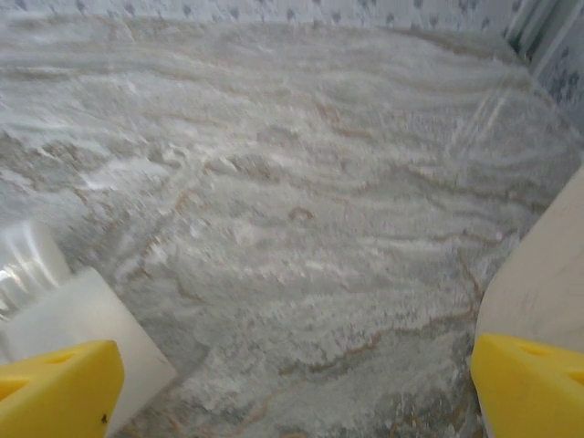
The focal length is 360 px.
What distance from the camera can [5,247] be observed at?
144mm

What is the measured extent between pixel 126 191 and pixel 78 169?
0.04m

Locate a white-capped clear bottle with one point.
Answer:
(78,319)

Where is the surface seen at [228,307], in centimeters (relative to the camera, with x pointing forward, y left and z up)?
(18.4, 3.3, -4.5)

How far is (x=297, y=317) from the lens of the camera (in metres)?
0.18

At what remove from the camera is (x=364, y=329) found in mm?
180

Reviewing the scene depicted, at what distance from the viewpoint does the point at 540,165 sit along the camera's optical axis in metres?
0.26

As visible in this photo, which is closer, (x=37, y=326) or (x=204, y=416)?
(x=37, y=326)

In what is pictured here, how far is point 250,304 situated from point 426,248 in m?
0.11

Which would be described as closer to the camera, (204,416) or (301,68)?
(204,416)

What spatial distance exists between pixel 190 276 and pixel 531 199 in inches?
9.00

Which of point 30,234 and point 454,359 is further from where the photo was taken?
point 454,359

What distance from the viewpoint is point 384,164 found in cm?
25.4

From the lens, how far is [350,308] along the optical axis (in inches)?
7.33

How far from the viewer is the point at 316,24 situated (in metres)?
0.38

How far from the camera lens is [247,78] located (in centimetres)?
31.2

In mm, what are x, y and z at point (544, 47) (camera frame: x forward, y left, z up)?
(401, -285, 195)

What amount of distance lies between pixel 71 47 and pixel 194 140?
0.18m
